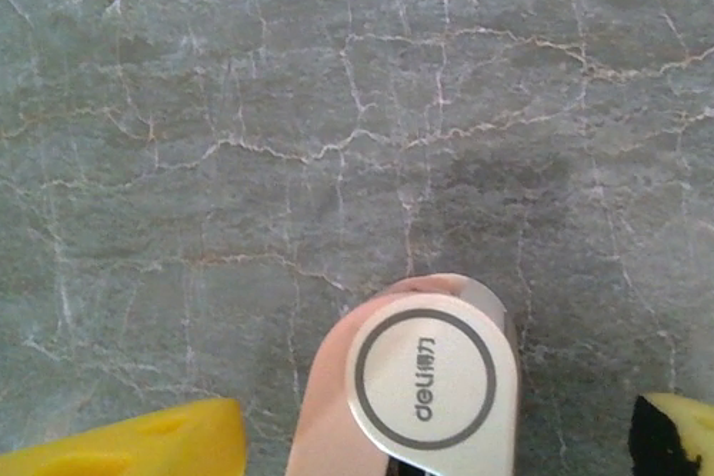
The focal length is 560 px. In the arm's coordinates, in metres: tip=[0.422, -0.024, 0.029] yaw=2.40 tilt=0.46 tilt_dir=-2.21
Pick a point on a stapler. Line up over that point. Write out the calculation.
Stapler: pixel (400, 466)
Going straight down, the gripper lands at: (434, 425)
Gap right in the picture ≈ -0.005 m
Gap up in the picture ≈ -0.005 m
Picture right, in the arm's axes = (cos(yaw), sin(yaw)) = (cos(2.40), sin(2.40)) = (-0.737, 0.675)
Picture up, in the arm's axes = (-sin(yaw), cos(yaw)) = (-0.675, -0.737)
Move = gap right * picture right + gap up * picture up = -0.005 * (-0.737, 0.675) + (-0.005) * (-0.675, -0.737) = (0.007, 0.000) m
Target = tip + move = (0.422, -0.024) + (0.007, 0.000) = (0.429, -0.024) m
Distance to move = sqrt(0.007^2 + 0.000^2) = 0.007 m
Lined up before moving (within 0.02 m)? 0.007 < 0.02, so yes
